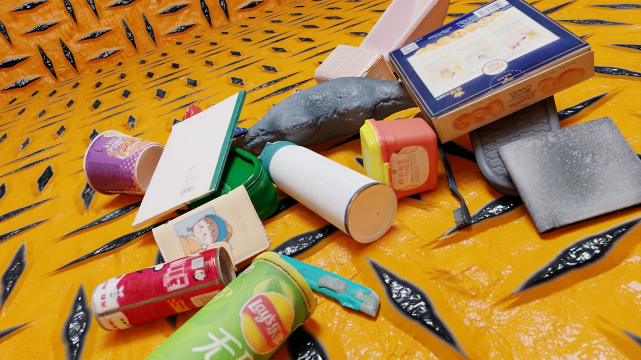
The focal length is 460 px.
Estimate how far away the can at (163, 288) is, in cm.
46.7
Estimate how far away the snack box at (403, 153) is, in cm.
54.1
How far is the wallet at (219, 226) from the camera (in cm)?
51.5
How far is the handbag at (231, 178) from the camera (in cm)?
60.2
